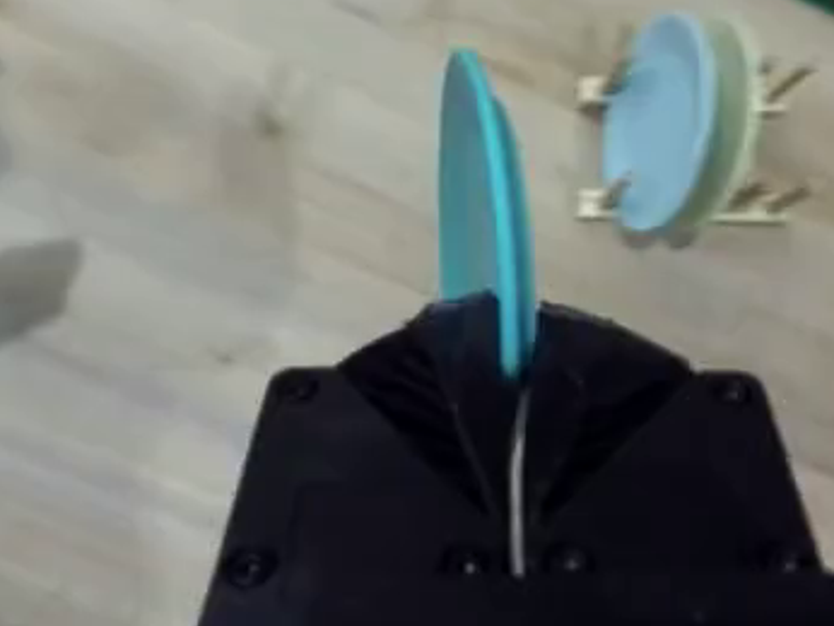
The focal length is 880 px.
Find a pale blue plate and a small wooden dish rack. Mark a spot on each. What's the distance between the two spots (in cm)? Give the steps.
Pale blue plate: pixel (654, 126), depth: about 46.4 cm
Small wooden dish rack: pixel (765, 203), depth: about 51.9 cm
Gap in the image plane: about 8.3 cm
Depth gap = 51.9 - 46.4 = 5.5 cm
Total distance = sqrt(gap in the image plane^2 + depth gap^2) = sqrt(8.3^2 + 5.5^2) = 10.0 cm
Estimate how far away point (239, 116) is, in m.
0.498
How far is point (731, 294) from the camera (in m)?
0.526
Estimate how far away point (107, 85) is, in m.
0.490
